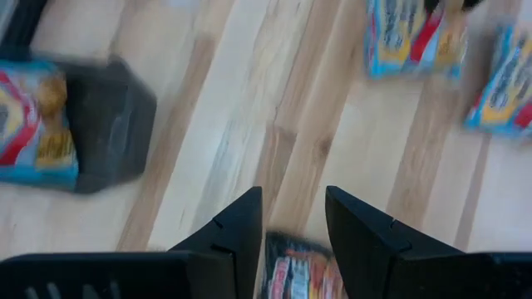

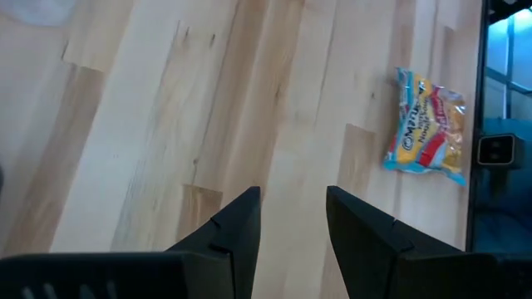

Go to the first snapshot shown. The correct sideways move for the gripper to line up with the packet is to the left.
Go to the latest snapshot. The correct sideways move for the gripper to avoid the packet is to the left.
